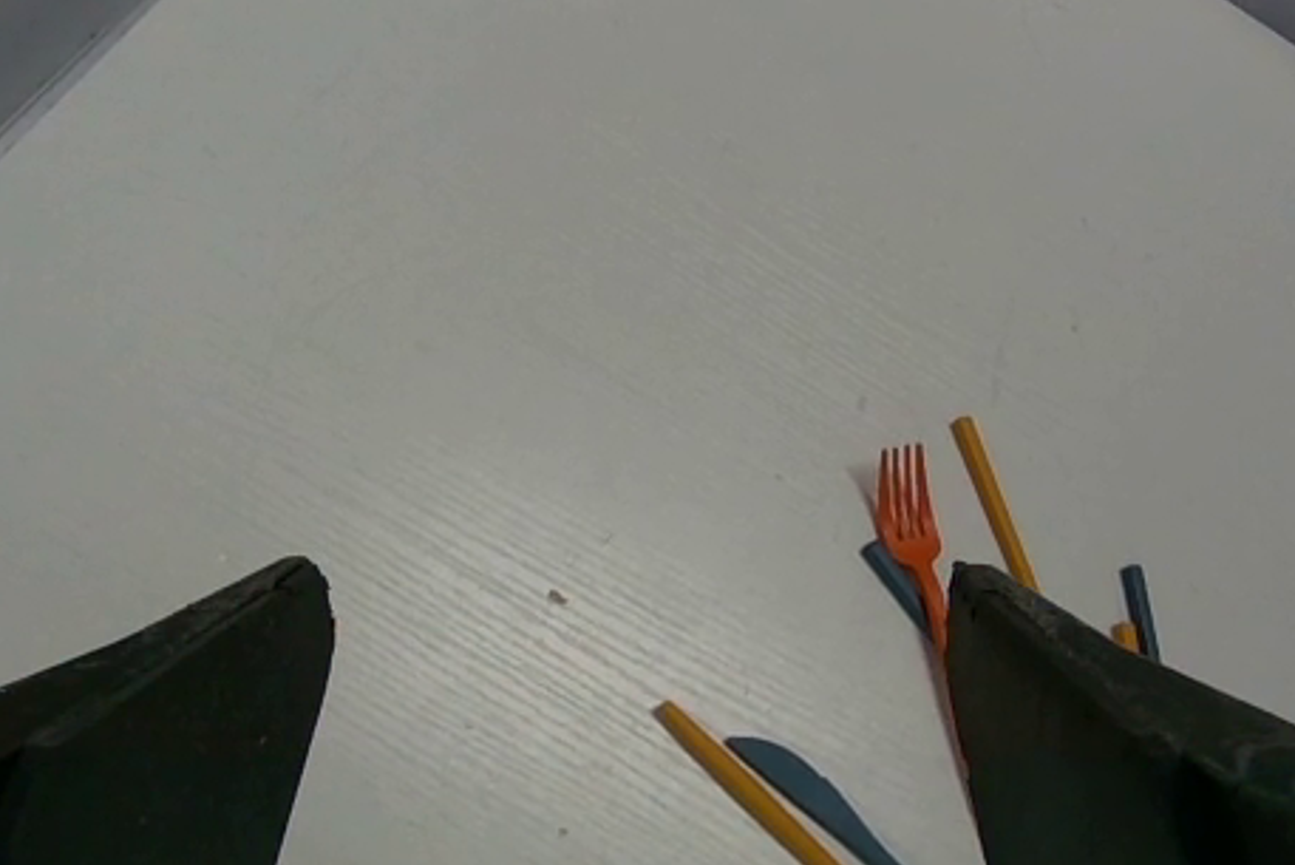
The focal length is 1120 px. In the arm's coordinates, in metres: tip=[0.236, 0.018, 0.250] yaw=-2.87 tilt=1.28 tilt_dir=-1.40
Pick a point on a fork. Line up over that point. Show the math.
Fork: at (905, 506)
Going straight down, the gripper lands at: (428, 777)
Offset right in the image ≈ 0.178 m
Offset up in the image ≈ 0.111 m
Image right, in the arm's axes = (cos(yaw), sin(yaw)) = (cos(-2.87), sin(-2.87)) = (-0.963, -0.268)
Image up, in the arm's axes = (-sin(yaw), cos(yaw)) = (0.268, -0.963)
Move = offset right × image right + offset up × image up = 0.178 × (-0.963, -0.268) + 0.111 × (0.268, -0.963) = (-0.142, -0.155) m
Target = tip + move = (0.236, 0.018) + (-0.142, -0.155) = (0.094, -0.137) m
Length of the move = √((-0.142)² + (-0.155)²) = 0.210 m
Lined up to begin with (within 0.02 m)? 0.210 ≥ 0.02, so no
